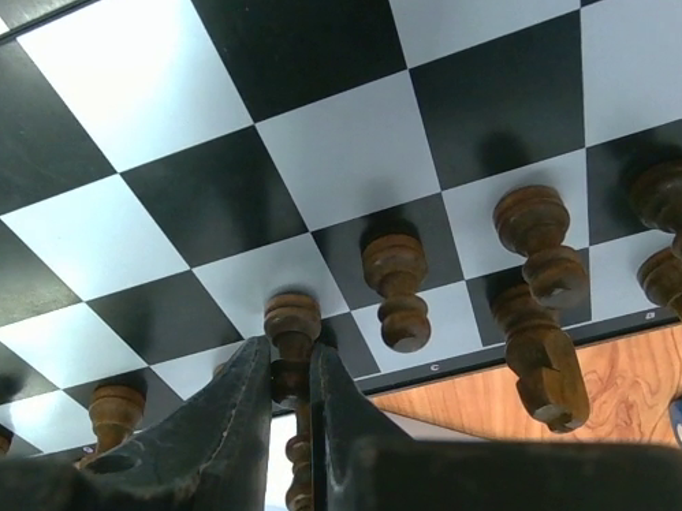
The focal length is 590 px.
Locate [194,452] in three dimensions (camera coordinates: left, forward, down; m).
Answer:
(0.019, 0.075, 0.026)

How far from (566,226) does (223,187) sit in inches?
3.01

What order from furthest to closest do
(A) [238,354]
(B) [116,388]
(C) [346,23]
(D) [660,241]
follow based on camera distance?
1. (B) [116,388]
2. (D) [660,241]
3. (A) [238,354]
4. (C) [346,23]

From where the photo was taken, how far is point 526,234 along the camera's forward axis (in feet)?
0.431

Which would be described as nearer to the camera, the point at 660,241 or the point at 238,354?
the point at 238,354

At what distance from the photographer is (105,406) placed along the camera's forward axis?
0.176 m

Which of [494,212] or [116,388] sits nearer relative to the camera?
[494,212]

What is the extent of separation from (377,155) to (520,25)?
1.42 inches

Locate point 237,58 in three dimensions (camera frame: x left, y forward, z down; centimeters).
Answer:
(1.9, 10.8, -3.6)

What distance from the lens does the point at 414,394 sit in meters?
0.223

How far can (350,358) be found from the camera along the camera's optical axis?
175mm

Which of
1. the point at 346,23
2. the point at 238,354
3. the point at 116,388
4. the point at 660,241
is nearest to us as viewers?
the point at 346,23

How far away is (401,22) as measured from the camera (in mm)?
106

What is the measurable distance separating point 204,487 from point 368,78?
0.081 metres

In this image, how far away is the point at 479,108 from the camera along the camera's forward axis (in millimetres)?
120

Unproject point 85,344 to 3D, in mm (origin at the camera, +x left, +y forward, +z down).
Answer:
(73, 162, 25)

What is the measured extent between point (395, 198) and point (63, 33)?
0.074 m

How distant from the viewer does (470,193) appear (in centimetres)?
13.5

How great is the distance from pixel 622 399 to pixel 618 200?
0.129 m

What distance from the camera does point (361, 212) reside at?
0.446ft

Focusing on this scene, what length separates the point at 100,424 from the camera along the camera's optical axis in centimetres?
17.2

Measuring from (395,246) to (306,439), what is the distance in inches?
2.18

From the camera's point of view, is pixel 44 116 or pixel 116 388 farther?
pixel 116 388
